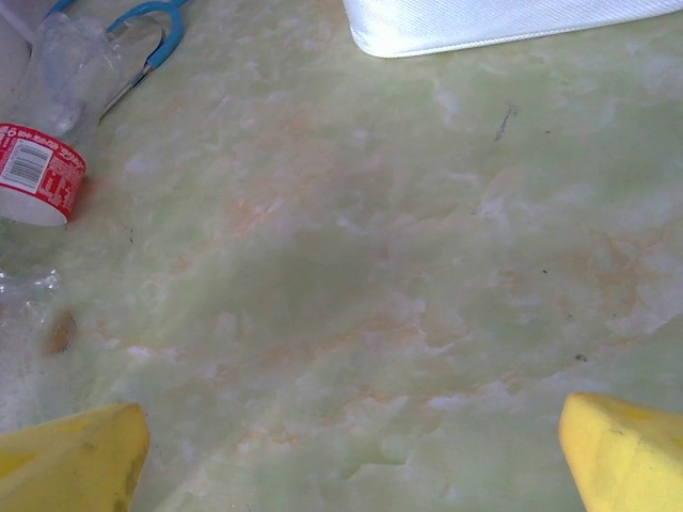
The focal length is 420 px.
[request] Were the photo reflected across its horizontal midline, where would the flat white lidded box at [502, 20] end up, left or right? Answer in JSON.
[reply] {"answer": "right"}
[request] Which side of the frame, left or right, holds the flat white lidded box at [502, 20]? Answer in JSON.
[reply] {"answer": "right"}
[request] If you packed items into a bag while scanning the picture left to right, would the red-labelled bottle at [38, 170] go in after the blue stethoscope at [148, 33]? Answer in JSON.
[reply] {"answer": "no"}
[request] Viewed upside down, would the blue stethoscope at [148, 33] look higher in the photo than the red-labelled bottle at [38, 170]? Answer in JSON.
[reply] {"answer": "no"}
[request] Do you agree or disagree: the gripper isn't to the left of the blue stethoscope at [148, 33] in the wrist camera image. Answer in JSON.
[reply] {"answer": "agree"}
